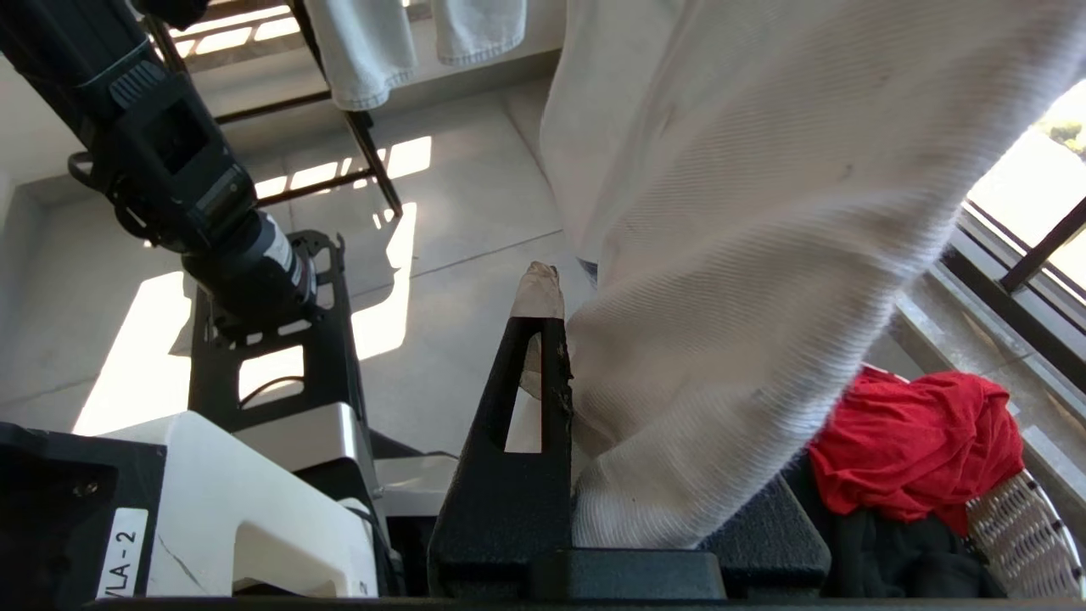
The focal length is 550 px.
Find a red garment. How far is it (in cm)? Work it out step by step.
Location: (918, 444)
Edges: (905, 521), (931, 375)
Apparent span = sqrt((931 - 905)^2 + (521 - 375)^2) = 148 px
Physical span: about 16.2 cm
Distance from the camera = focal length * physical span / apparent span = 550 * 16.2 / 148 = 60.2 cm
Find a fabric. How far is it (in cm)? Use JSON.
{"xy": [899, 558], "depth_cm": 53.5}
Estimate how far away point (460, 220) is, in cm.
124.9
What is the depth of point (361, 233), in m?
1.23
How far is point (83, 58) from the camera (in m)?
0.33
